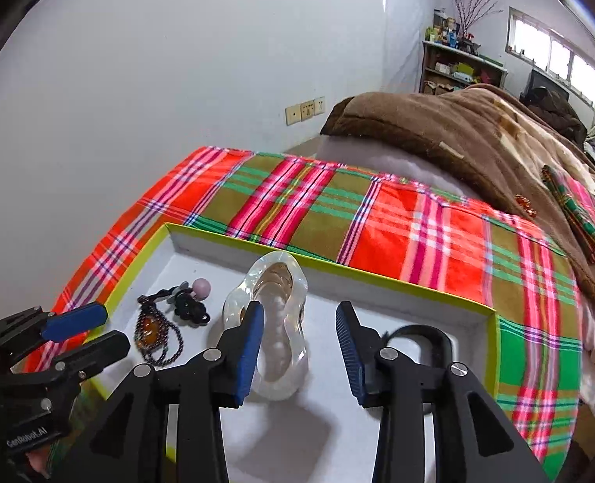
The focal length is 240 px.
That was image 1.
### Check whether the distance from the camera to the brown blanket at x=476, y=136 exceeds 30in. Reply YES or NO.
NO

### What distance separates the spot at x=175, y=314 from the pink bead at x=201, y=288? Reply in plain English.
Approximately 1.4in.

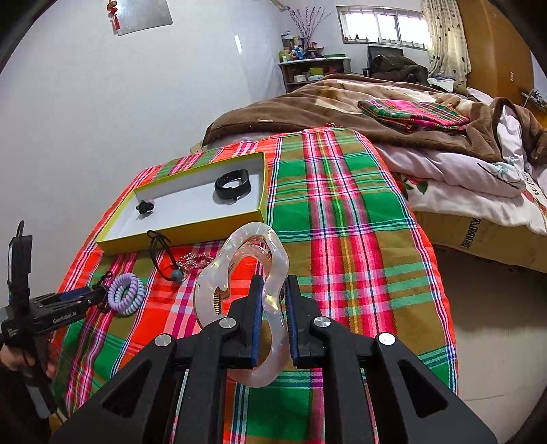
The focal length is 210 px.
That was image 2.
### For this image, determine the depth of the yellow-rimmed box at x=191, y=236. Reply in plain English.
About 9.2in.

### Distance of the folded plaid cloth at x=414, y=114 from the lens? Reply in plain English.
The camera is 16.8in from the folded plaid cloth at x=414, y=114.

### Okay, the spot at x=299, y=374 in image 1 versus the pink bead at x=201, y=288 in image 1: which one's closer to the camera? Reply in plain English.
The spot at x=299, y=374 in image 1, I think.

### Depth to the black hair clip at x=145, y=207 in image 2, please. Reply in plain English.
Somewhere near 12.4in.

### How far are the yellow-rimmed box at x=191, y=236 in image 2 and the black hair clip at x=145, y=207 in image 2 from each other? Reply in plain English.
6.1in or so.

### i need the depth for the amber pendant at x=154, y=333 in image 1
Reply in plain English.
It's 6.0in away.

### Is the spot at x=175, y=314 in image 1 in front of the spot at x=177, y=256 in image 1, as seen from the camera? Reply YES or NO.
YES

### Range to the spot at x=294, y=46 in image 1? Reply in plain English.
29.8in.

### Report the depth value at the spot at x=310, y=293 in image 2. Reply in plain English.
Roughly 6.7in.

